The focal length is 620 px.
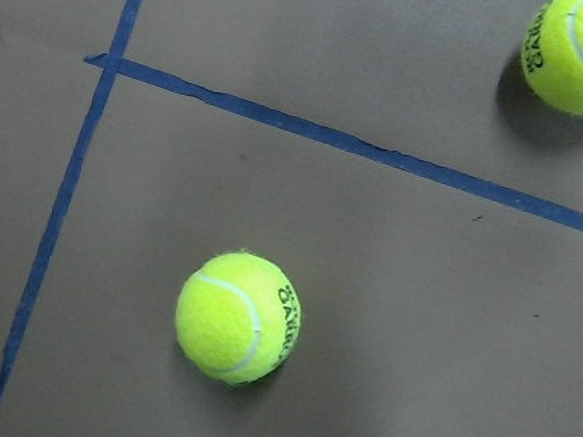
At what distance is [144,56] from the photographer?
1.191ft

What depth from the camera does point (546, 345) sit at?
0.35 metres

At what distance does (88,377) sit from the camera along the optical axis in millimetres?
371

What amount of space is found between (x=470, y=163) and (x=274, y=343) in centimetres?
15.0

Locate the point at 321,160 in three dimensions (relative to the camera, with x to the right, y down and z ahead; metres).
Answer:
(0.017, -0.034, 0.356)

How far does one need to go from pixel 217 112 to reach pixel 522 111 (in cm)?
17.5

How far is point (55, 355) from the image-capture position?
0.37 metres

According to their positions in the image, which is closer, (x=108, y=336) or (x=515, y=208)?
(x=515, y=208)

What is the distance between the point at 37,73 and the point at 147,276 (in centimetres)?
13.8

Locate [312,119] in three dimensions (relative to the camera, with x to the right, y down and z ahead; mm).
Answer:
(12, -58, 355)

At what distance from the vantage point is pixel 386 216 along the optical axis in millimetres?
353

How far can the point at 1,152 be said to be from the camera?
371mm

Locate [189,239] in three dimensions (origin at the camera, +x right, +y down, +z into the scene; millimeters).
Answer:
(-60, 12, 364)

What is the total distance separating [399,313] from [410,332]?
12mm

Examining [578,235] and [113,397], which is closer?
[578,235]

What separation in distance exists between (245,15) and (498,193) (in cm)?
17.9

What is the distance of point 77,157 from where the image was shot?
1.207 feet

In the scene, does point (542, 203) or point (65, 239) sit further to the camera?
point (65, 239)

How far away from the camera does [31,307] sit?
373 millimetres

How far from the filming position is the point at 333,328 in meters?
0.36

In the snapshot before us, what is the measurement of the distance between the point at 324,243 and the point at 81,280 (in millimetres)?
146
